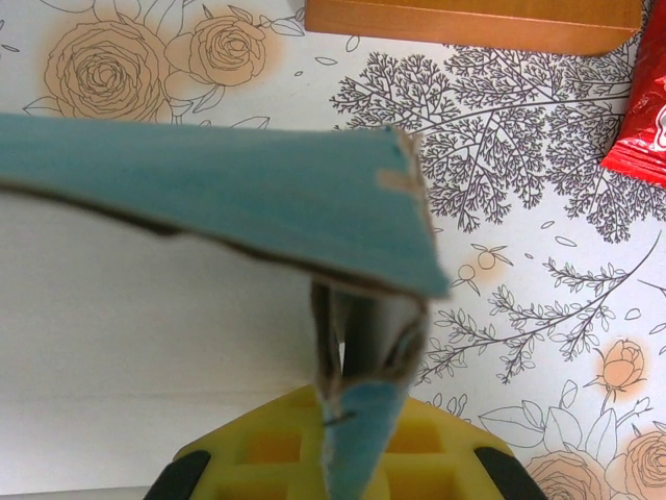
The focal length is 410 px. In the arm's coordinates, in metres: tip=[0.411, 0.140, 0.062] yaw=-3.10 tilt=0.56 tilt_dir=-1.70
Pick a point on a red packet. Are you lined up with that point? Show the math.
Red packet: at (637, 155)
Going straight down, the gripper lands at: (325, 370)
Gap right in the image ~ 0.119 m
Gap up in the image ~ 0.075 m
Image right, in the arm's axes = (cos(yaw), sin(yaw)) = (cos(-3.10), sin(-3.10)) = (-0.999, -0.042)
Image up, in the arm's axes = (-sin(yaw), cos(yaw)) = (0.042, -0.999)
Move = gap right * image right + gap up * image up = 0.119 * (-0.999, -0.042) + 0.075 * (0.042, -0.999) = (-0.116, -0.080) m
Goal = tip + move = (0.411, 0.140) + (-0.116, -0.080) = (0.295, 0.060) m
Length of the move = sqrt((-0.116)**2 + (-0.080)**2) = 0.141 m
Lined up (within 0.02 m)? 0.141 >= 0.02, so no
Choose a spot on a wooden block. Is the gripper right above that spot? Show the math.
Wooden block: at (558, 26)
Going straight down, the gripper lands at: (325, 370)
Gap right in the image ~ 0.083 m
Gap up in the image ~ 0.118 m
Image right, in the arm's axes = (cos(yaw), sin(yaw)) = (cos(-3.10), sin(-3.10)) = (-0.999, -0.042)
Image up, in the arm's axes = (-sin(yaw), cos(yaw)) = (0.042, -0.999)
Move = gap right * image right + gap up * image up = 0.083 * (-0.999, -0.042) + 0.118 * (0.042, -0.999) = (-0.078, -0.121) m
Goal = tip + move = (0.411, 0.140) + (-0.078, -0.121) = (0.333, 0.019) m
Length of the move = sqrt((-0.078)**2 + (-0.121)**2) = 0.144 m
Lined up (within 0.02 m)? 0.144 >= 0.02, so no
